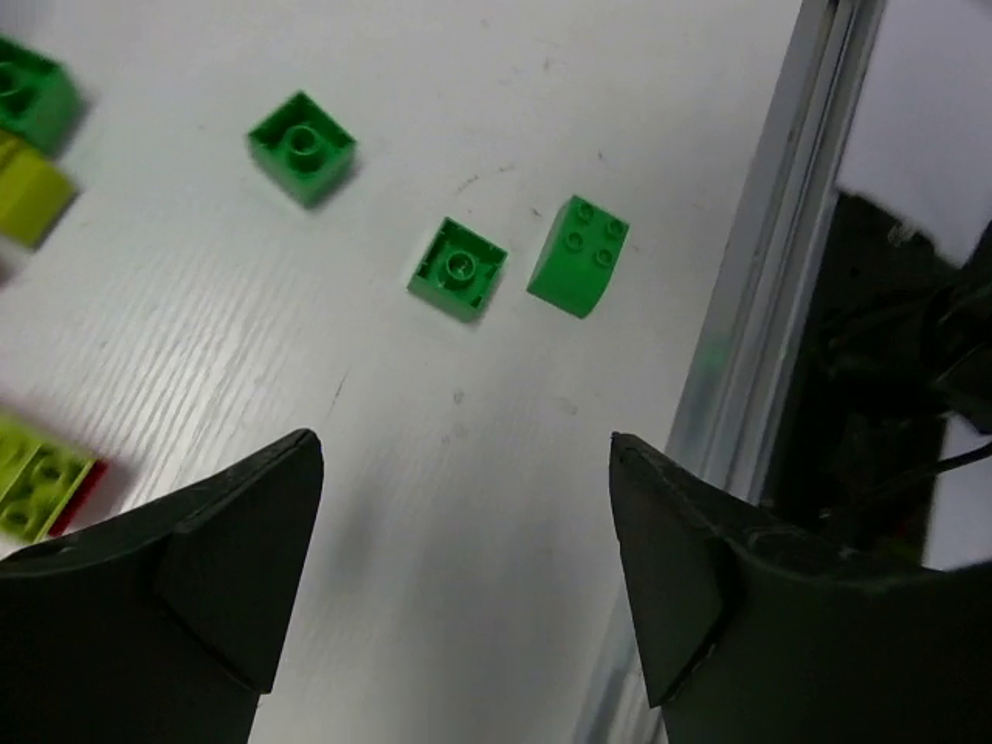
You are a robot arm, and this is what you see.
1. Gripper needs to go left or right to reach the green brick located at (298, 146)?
left
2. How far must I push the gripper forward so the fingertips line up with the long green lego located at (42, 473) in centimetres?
1.7 centimeters
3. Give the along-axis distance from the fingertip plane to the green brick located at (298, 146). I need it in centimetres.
15.7 centimeters
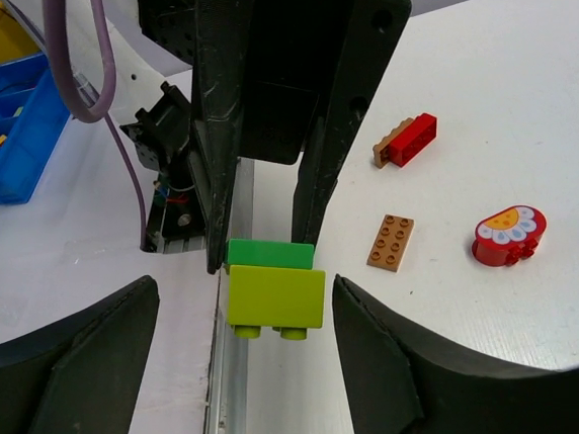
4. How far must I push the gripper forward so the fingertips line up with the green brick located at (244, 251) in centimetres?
0.6 centimeters
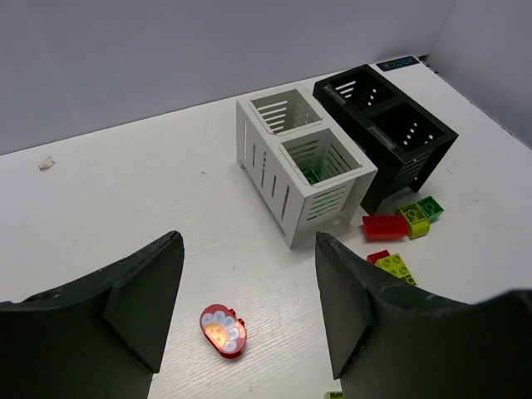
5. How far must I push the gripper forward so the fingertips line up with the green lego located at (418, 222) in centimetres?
20.6 centimeters
